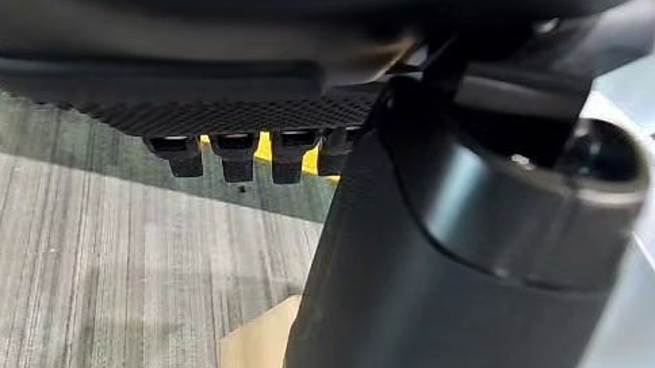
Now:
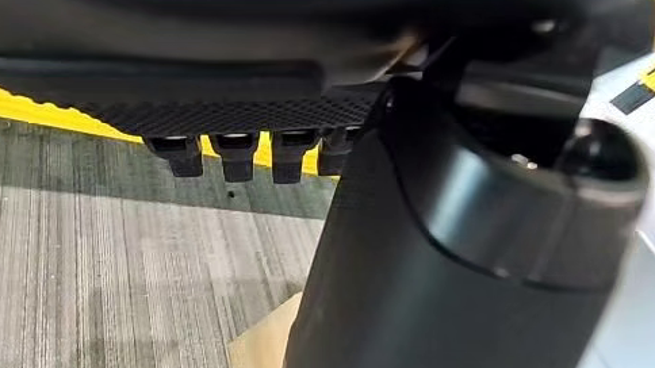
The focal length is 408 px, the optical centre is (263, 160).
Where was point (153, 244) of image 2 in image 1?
[157, 230]
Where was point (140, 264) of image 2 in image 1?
[141, 248]
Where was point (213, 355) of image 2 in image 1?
[202, 348]
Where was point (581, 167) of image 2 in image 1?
on the gripper
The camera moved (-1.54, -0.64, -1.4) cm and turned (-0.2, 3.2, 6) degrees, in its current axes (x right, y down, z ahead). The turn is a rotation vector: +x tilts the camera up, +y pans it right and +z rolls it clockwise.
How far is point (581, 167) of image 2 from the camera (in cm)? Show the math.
Match in image 1: it moves with the camera, so can't triangulate
Depth by eye ≈ 6.2 cm
